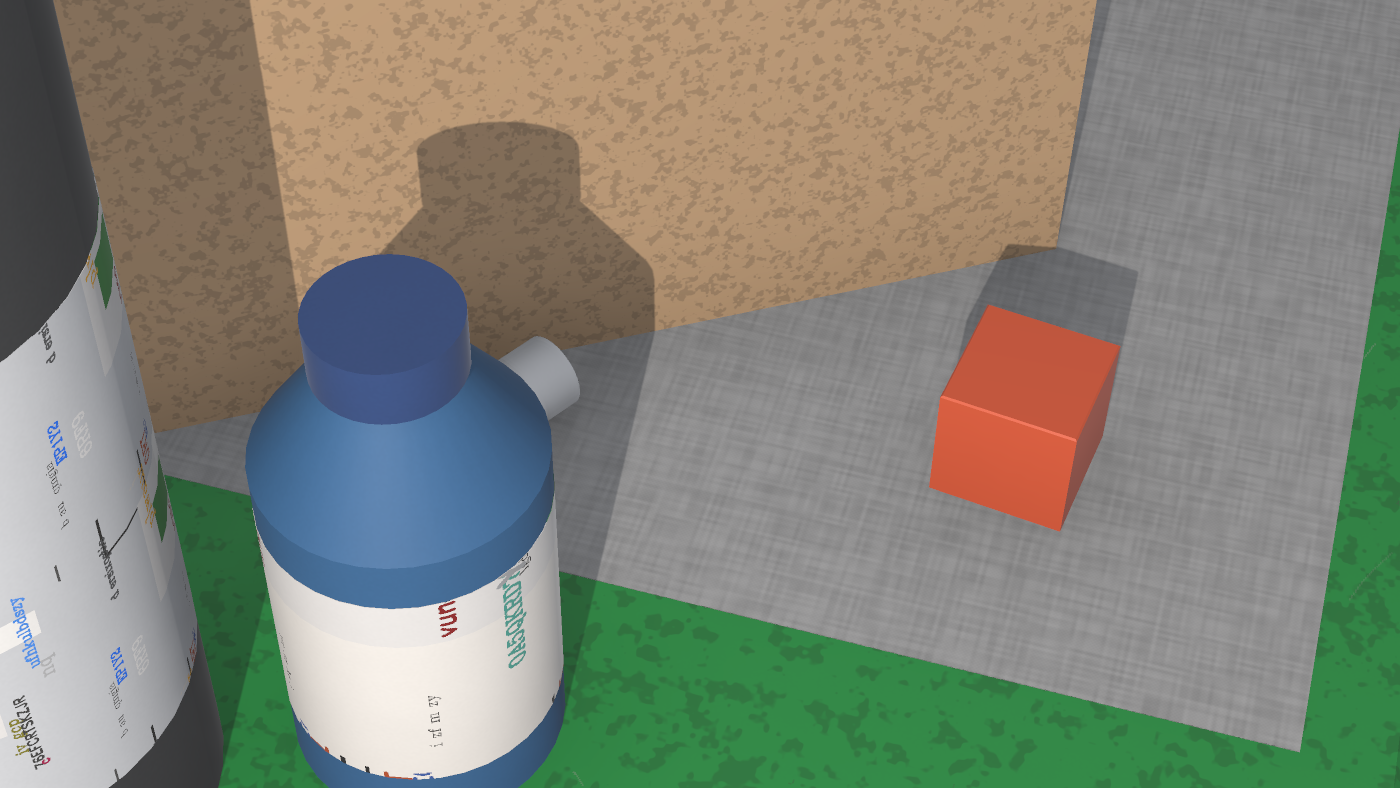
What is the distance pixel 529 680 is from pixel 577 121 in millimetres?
129

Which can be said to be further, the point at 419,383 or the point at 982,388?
the point at 982,388

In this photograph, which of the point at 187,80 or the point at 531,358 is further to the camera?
the point at 531,358

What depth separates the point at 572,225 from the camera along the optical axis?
0.567 meters

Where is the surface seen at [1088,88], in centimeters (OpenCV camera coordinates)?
(10.5, -8.2, 66.4)

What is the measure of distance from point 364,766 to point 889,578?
0.418 ft

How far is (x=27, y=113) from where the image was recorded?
364 mm

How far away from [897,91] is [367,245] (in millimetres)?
126

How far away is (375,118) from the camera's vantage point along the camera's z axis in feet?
1.730

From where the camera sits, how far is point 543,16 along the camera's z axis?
1.707 ft

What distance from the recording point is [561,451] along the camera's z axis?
57.4 centimetres

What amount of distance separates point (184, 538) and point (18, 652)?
133mm

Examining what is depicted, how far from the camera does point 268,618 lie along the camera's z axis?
54.1cm

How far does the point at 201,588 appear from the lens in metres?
0.547

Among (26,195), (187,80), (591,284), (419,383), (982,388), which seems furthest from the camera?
(591,284)

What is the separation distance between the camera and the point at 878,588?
0.548 metres

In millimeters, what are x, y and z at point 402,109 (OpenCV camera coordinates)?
(-64, -61, 528)
